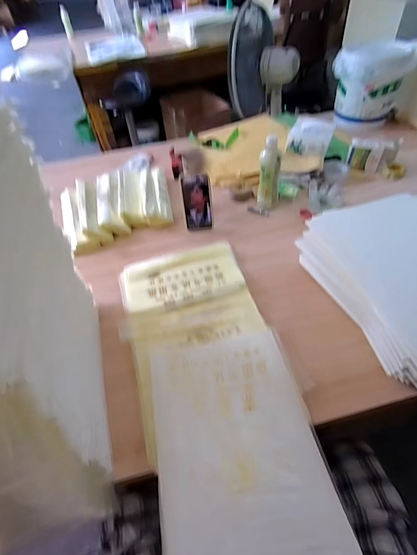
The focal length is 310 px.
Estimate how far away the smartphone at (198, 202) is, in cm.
88.3
